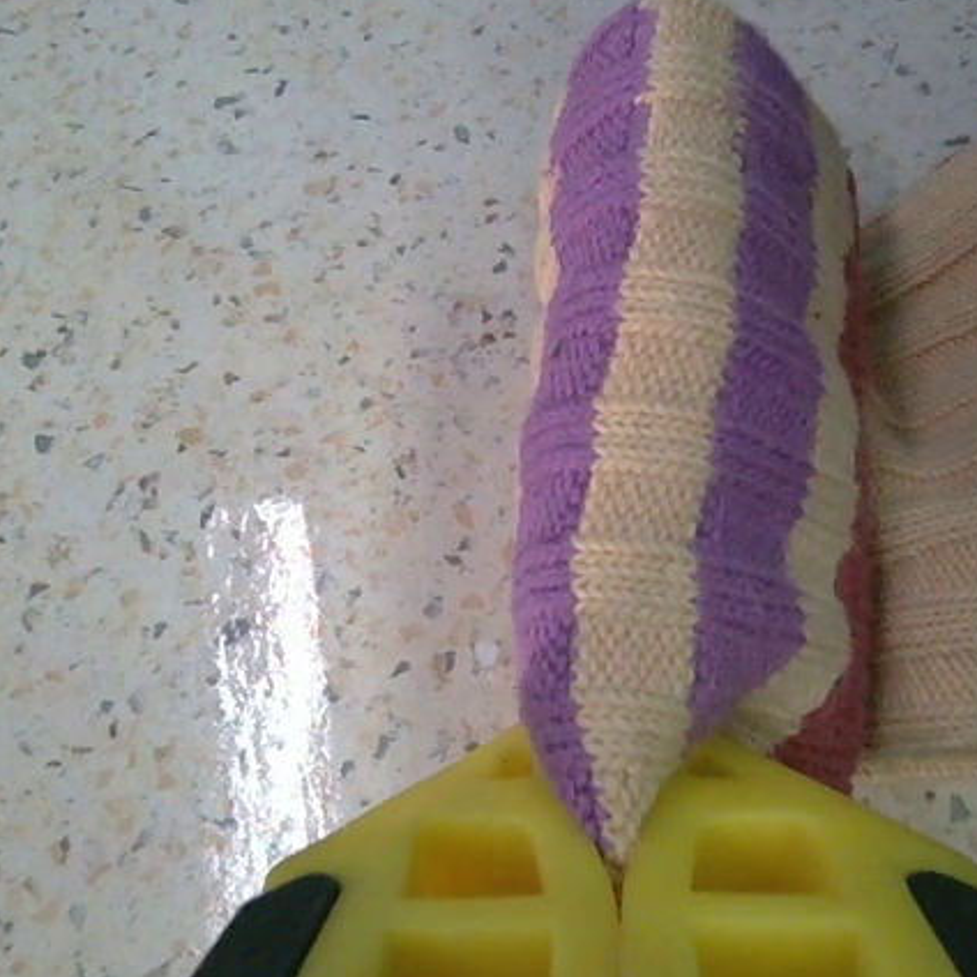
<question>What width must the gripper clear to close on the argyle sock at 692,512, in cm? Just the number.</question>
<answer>3.2</answer>
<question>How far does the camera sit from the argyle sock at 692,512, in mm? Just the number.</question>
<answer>77</answer>
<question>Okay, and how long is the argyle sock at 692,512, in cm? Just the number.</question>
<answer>7.1</answer>
